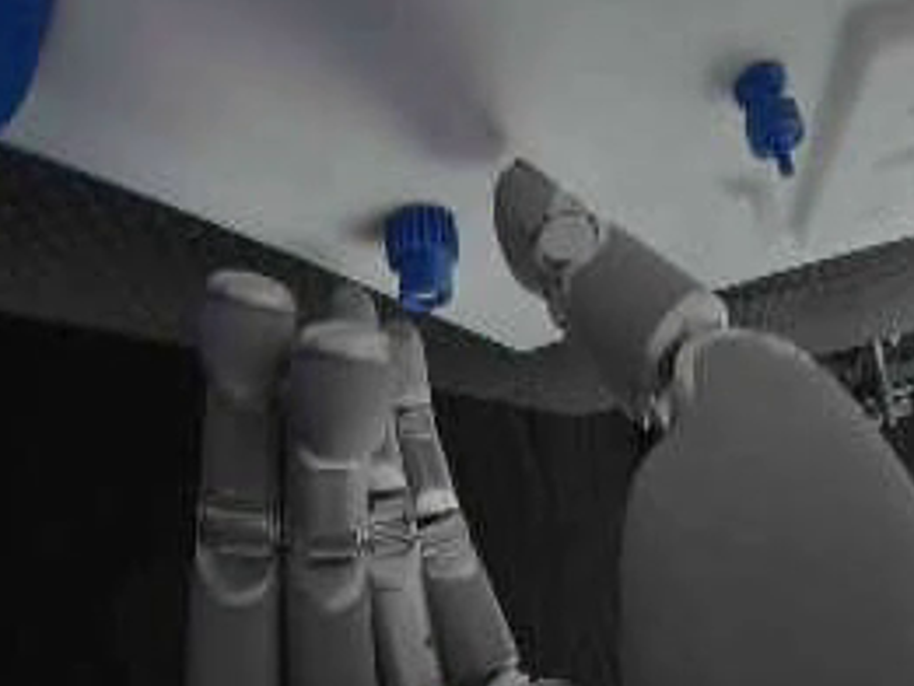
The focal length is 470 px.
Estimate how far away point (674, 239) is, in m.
0.179
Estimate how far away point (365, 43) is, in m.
0.074
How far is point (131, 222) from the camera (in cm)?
9.9
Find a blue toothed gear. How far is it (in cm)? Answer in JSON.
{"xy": [421, 243], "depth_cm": 12.3}
